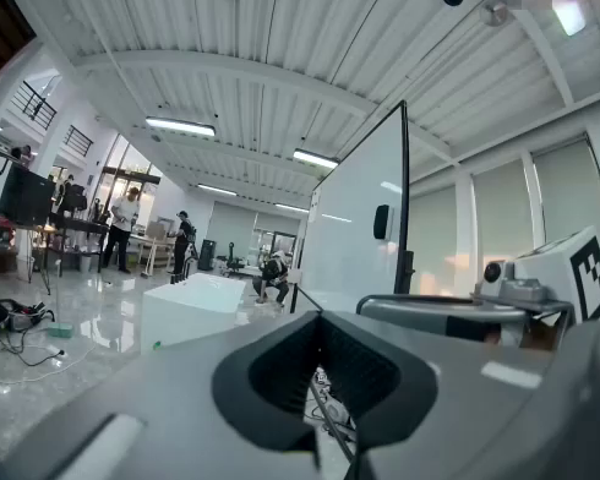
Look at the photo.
For the surface at (255,76) versus the surface at (233,97), closer to the camera is the surface at (255,76).
The distance between the camera and the surface at (318,82) comes out to 1.5 m.
The distance between the camera and the surface at (474,142) comes out to 1.5 m.
The surface at (394,287) has a depth from the camera of 0.5 m.
